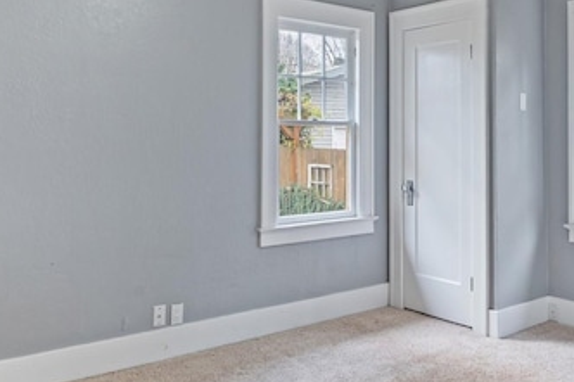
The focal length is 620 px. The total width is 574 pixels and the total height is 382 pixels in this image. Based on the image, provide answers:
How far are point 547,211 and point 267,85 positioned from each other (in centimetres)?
217

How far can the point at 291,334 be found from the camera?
13.4 ft

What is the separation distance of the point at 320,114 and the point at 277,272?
1.14 metres

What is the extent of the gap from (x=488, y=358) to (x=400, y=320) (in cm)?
84

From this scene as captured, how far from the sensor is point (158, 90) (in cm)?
361

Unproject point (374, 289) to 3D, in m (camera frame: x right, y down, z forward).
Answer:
(0.66, 0.73, 4.64)

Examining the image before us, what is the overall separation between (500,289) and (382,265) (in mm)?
968

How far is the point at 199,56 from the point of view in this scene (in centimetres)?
375

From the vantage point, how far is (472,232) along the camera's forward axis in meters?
4.08

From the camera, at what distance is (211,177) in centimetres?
385

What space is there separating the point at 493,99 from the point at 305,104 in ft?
4.20

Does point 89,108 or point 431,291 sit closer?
point 89,108

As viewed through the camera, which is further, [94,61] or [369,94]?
[369,94]

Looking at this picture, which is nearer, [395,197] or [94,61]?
[94,61]

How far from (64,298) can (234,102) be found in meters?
1.47

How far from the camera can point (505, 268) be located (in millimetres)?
4045

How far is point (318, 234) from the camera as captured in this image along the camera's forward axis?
4.29 m

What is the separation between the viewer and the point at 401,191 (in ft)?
15.1

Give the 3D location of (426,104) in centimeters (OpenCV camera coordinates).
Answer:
(101, -62, 437)

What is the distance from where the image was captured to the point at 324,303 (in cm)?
435

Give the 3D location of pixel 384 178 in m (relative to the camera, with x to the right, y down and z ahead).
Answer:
(0.75, -0.09, 4.68)
